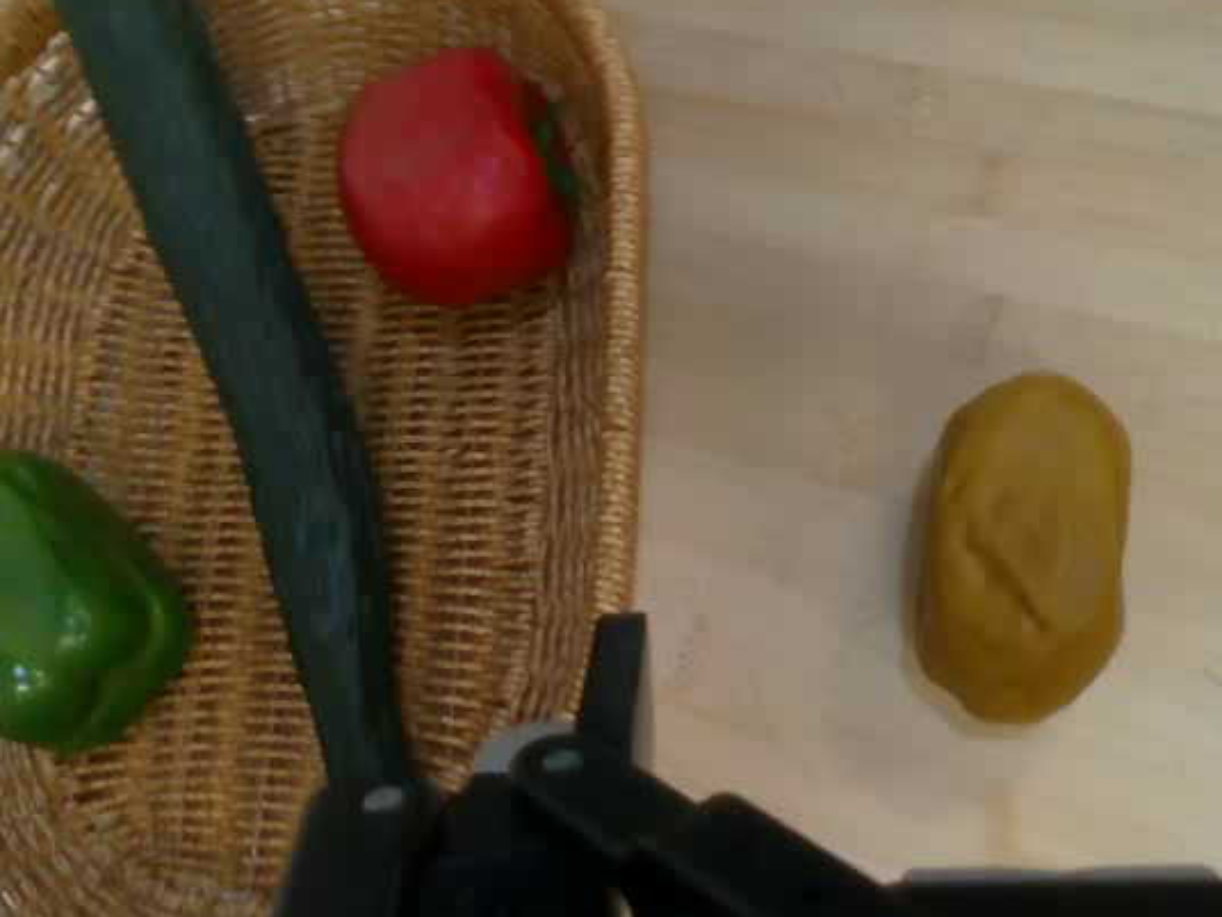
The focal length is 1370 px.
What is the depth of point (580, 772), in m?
0.127
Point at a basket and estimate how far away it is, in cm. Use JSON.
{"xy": [137, 847], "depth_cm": 41.4}
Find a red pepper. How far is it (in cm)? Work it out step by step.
Location: (457, 185)
Edge pixels: (417, 64), (494, 296)
Apparent size = √((494 - 417)² + (296 - 64)²) = 244 px
Real size ≈ 7.1 cm
Distance from the camera = focal length × real size / apparent size = 1370 × 7.1 / 244 = 39.9 cm
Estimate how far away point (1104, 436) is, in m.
0.348
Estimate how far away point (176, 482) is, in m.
0.457
